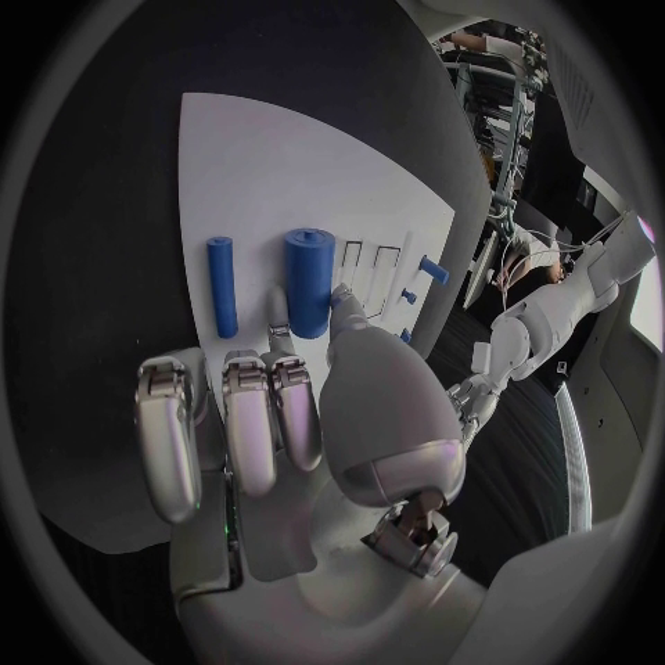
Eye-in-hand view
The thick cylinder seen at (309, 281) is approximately 0.03 m in width.
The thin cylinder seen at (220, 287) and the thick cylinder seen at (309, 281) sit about 0.05 m from each other.
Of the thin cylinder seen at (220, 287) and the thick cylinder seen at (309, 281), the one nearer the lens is the thin cylinder.
